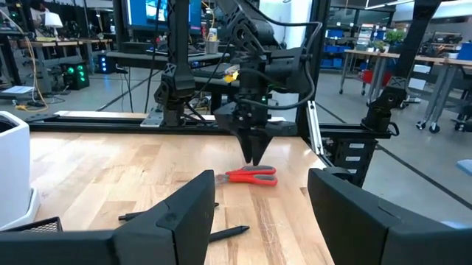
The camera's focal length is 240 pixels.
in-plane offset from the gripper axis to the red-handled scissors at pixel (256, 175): 2.4 cm right and 17.2 cm down
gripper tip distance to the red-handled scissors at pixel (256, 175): 35.1 cm
